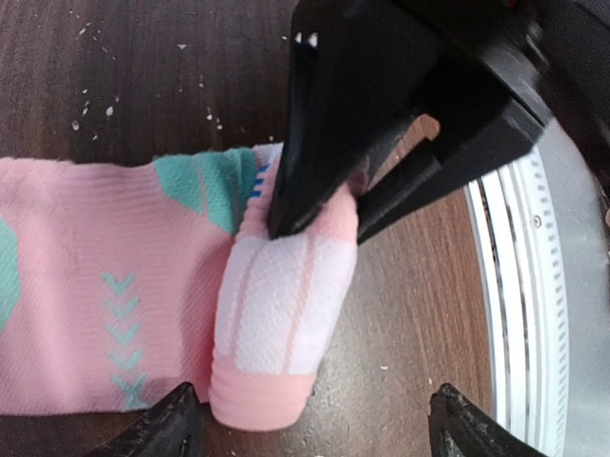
> How much further along its pointing direction must the tool tip go to reach the level of the pink sock at (x=284, y=286) in millimetres?
10 millimeters
> In the eye-in-hand camera, how far vertically is the pink sock at (x=284, y=286) from the gripper's approach line in millimetres?
up 39 millimeters
> Lateral offset, tool tip to the pink sock at (x=284, y=286) in millimetres?
left 9 millimeters
